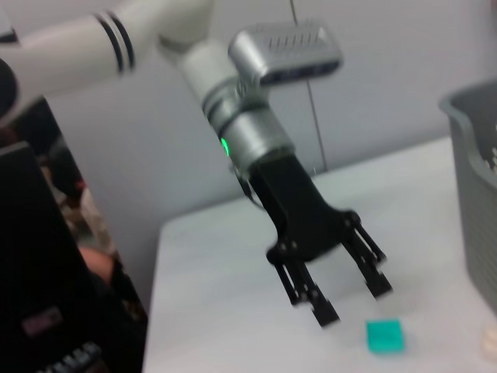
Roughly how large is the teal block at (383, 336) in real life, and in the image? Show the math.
Physical span ≈ 3.3 cm
Edge pixels: (366, 338), (403, 335)
Span in the image = sqrt((403 - 366)^2 + (338 - 335)^2) = 37 px
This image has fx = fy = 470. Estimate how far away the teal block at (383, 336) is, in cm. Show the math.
Depth = focal length * physical span / span in the image = 470 * 3.3 / 37 = 41.9 cm
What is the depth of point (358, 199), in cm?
68.9
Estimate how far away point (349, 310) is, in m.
0.496
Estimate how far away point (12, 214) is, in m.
0.698
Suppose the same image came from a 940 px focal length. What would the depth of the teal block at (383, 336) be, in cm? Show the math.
Depth = focal length * physical span / span in the image = 940 * 3.3 / 37 = 83.8 cm
